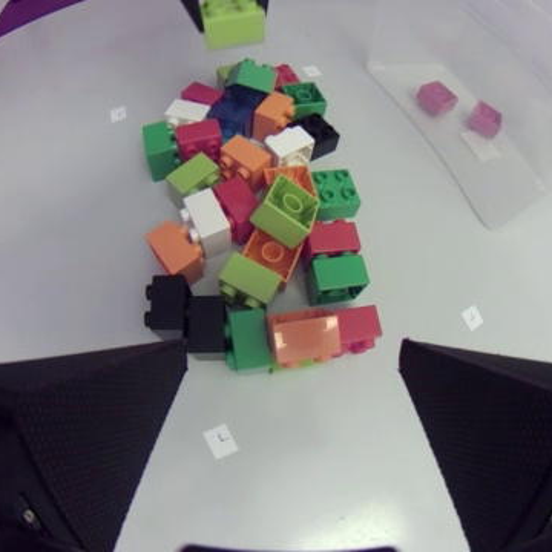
**Find the true width of the orange brick at (177, 252). Measure in centimeters. Tell me briefly.**
2.2 centimeters, roughly.

**In the real world, how long is the orange brick at (177, 252) (centimeters)? Tell me briefly.**
That's around 4.0 centimeters.

**Which has the larger distance to the camera, the orange brick at (177, 252) or the magenta brick at (436, 98)? Tell me briefly.**
The more distant is the magenta brick.

**Depth of the green brick at (282, 216) from the viewer (centimeters)? Tell me briefly.**
The depth is 19.1 centimeters.

